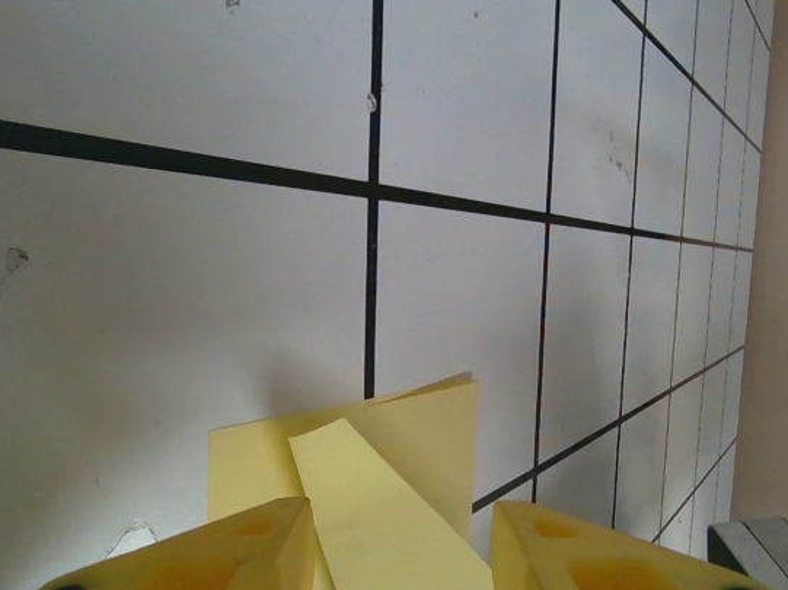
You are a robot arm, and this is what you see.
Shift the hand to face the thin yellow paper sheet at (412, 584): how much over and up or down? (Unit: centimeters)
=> Right: 0.3 centimeters, down: 3.5 centimeters.
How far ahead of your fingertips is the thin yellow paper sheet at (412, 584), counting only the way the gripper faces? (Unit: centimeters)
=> 1.7 centimeters.
